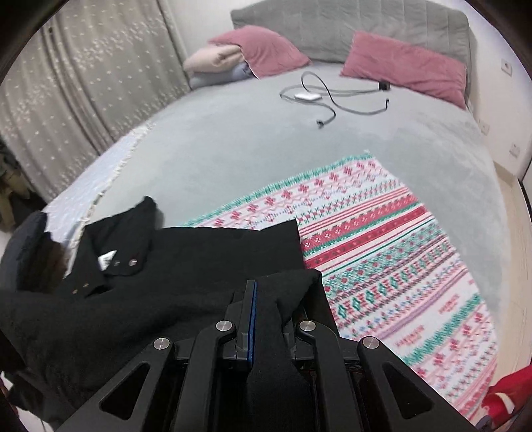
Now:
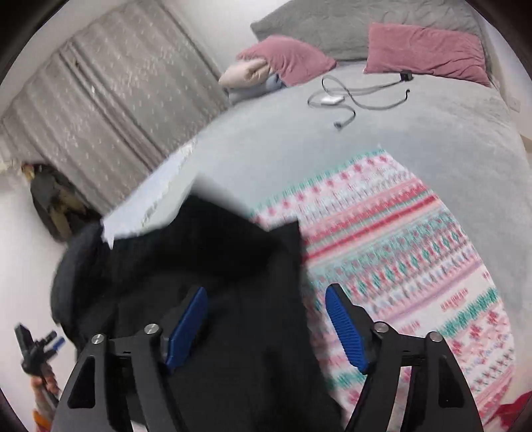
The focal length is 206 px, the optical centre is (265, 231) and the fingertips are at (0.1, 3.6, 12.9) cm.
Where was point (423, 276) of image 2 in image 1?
[421, 283]
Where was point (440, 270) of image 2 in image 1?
[434, 277]
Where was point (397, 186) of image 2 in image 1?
[388, 194]
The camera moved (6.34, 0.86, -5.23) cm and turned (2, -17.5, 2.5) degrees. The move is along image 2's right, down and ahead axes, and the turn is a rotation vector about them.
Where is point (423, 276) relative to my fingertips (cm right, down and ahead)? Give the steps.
Same point in image 1: (421, 283)
Lens distortion: too large to triangulate
Depth by eye ≈ 17.2 cm
Right of the camera ≈ 17.2 cm
Down from the camera ≈ 4.9 cm
Offset = (right, down, depth) - fingertips = (17.2, 4.9, 17.2) - (0.1, 3.6, 12.9) = (17.1, 1.3, 4.3) cm
Between the fingers? no
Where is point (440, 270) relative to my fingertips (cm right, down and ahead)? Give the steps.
Same point in image 1: (434, 277)
Lens distortion: too large to triangulate
Depth by eye ≈ 16.4 cm
Right of the camera ≈ 19.3 cm
Down from the camera ≈ 4.3 cm
Offset = (right, down, depth) - fingertips = (19.3, 4.3, 16.4) - (0.1, 3.6, 12.9) = (19.2, 0.7, 3.5) cm
Between the fingers? no
